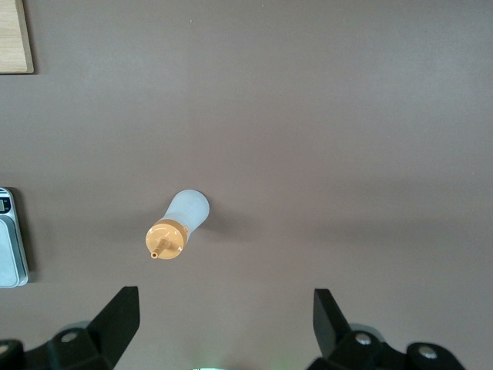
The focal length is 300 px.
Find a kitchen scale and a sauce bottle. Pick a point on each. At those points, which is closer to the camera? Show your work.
Kitchen scale: pixel (11, 238), depth ≈ 56.1 cm
Sauce bottle: pixel (179, 223), depth ≈ 41.4 cm
Comparison: 41.4 < 56.1
Answer: sauce bottle
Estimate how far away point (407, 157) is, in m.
0.517
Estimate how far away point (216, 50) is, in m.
0.491
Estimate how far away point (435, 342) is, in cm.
60.3
